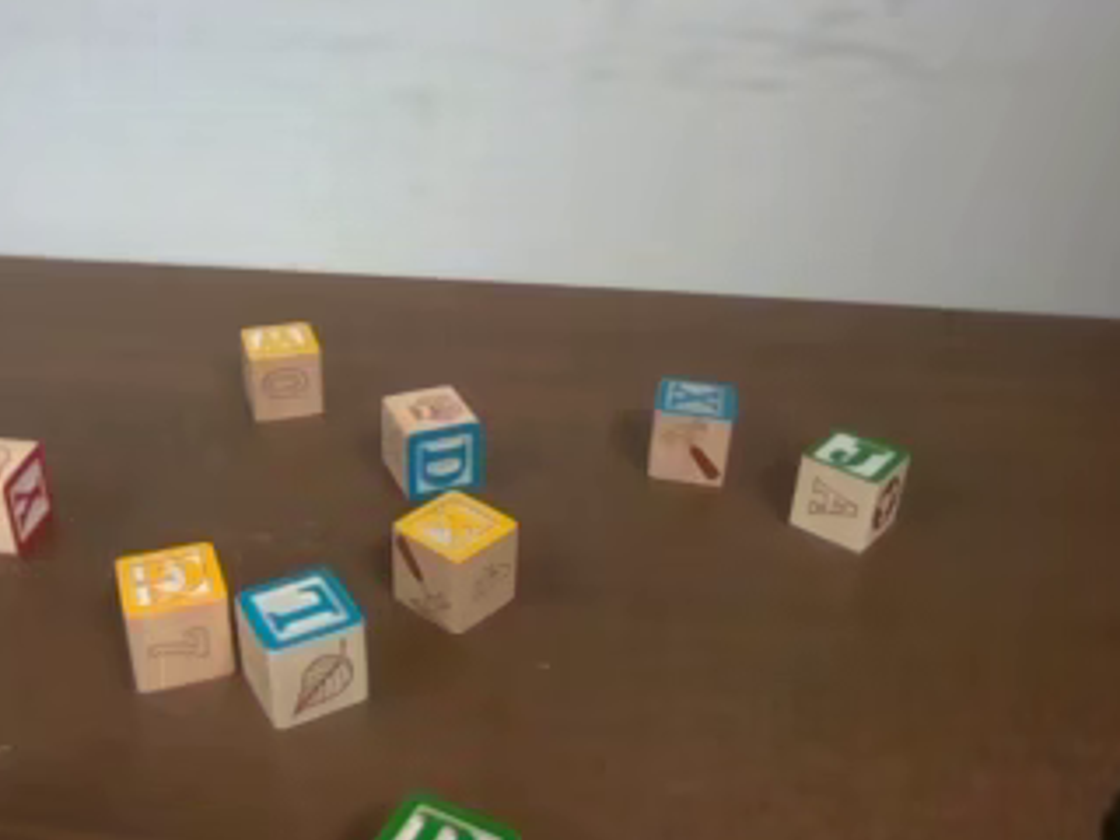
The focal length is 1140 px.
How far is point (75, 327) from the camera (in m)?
0.567
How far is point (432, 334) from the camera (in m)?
0.573
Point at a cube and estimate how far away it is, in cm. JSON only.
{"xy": [302, 631], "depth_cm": 32.6}
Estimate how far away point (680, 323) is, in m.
0.589
